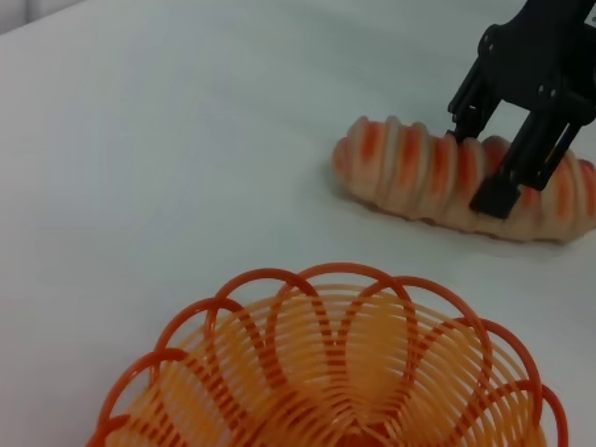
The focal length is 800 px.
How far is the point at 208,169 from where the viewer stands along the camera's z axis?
1.336ft

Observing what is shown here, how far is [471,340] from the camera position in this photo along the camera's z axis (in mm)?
291

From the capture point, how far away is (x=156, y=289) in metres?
0.331

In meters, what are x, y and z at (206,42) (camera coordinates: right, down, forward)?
(-0.060, -0.119, 0.523)

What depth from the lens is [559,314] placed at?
0.372 meters

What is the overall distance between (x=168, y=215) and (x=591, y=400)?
0.647 feet

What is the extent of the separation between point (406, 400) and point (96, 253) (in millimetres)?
143

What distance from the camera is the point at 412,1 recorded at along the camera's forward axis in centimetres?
65.8

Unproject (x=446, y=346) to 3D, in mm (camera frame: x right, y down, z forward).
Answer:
(53, 44, 293)

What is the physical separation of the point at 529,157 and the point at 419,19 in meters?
0.305

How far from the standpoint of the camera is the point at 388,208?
1.305ft

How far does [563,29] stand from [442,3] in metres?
0.351

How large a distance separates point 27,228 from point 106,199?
0.132 ft

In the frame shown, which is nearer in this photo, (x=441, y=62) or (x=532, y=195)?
(x=532, y=195)

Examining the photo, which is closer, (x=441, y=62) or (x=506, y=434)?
(x=506, y=434)

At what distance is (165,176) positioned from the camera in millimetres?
395

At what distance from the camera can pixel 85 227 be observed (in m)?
0.353

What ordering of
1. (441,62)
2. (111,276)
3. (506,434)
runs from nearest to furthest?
(506,434)
(111,276)
(441,62)

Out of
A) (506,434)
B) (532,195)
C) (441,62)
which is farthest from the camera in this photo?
(441,62)

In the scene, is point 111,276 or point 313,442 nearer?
point 313,442

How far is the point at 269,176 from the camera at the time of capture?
1.359ft

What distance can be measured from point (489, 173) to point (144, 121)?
0.183 m

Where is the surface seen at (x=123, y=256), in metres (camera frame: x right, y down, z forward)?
(-0.075, 0.014, 0.343)
